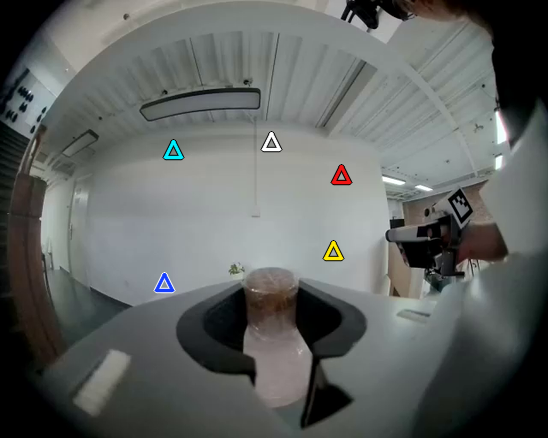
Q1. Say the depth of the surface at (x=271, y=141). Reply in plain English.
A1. The surface at (x=271, y=141) sits 1.52 m from the camera.

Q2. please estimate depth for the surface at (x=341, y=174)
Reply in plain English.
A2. The camera is separated from the surface at (x=341, y=174) by 1.60 m.

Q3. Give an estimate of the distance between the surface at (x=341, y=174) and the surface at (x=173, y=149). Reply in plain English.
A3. Measured point to point, the surface at (x=341, y=174) and the surface at (x=173, y=149) are 2.26 m apart.

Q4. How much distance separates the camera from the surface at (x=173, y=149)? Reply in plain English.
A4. From the lens, the surface at (x=173, y=149) is about 1.32 m away.

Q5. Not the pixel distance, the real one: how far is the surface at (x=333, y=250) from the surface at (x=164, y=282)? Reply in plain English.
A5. Between the surface at (x=333, y=250) and the surface at (x=164, y=282), the distance is 1.99 m.

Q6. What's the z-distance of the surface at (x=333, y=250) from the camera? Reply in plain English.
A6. Judging by eye, the surface at (x=333, y=250) is 1.43 m from the camera.

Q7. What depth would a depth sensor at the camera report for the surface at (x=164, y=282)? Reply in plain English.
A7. Relative to the camera, the surface at (x=164, y=282) sits at a depth of 1.10 m.

